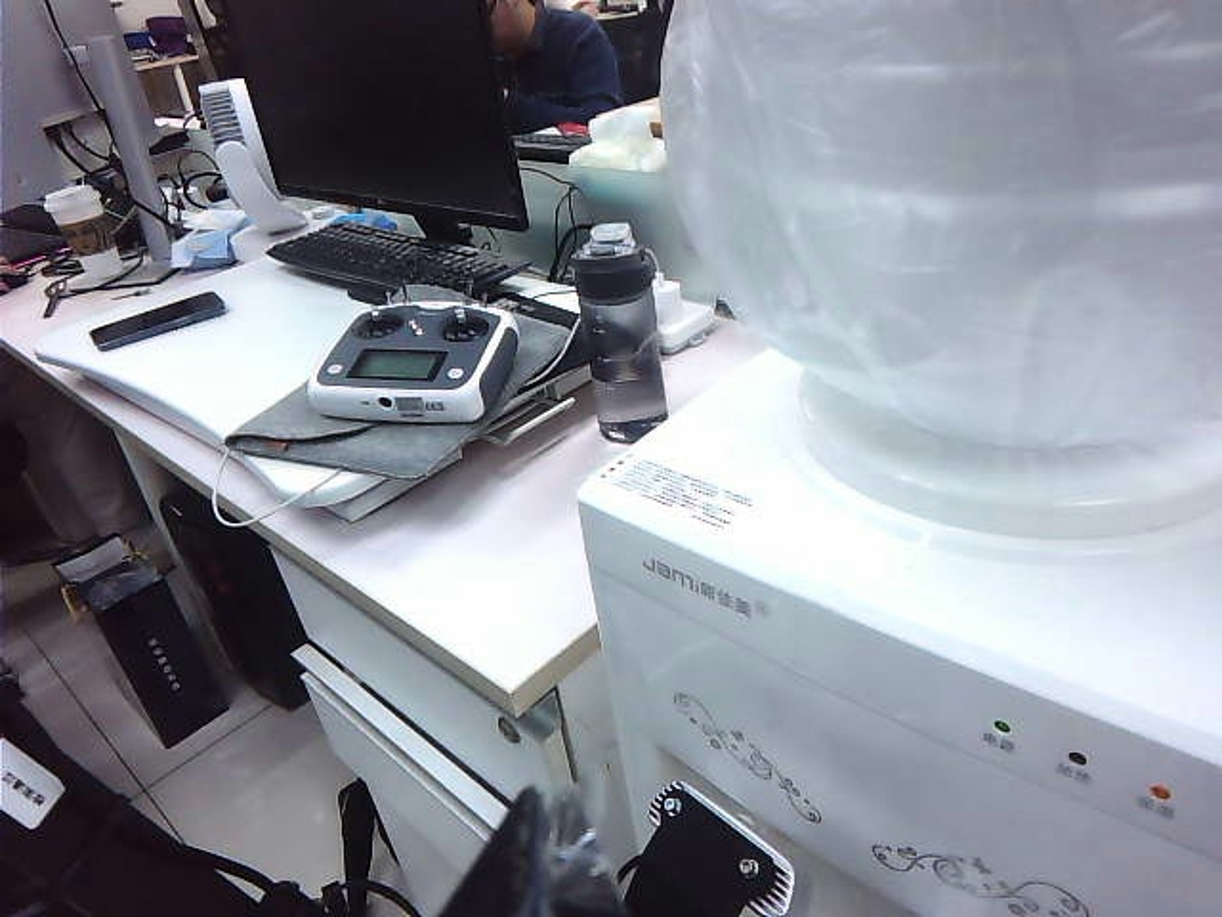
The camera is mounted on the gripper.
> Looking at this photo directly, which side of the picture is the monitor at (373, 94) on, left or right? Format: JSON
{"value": "left"}
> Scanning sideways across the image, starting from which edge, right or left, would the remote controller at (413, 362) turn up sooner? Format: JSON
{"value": "left"}
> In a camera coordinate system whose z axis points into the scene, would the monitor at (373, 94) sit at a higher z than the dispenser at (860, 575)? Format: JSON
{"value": "yes"}
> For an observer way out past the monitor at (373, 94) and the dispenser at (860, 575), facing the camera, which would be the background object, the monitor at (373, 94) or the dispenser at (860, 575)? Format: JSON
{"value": "the dispenser"}
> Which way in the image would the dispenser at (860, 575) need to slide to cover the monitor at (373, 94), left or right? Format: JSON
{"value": "left"}
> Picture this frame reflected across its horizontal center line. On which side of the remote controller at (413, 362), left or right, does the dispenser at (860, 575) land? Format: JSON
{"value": "right"}
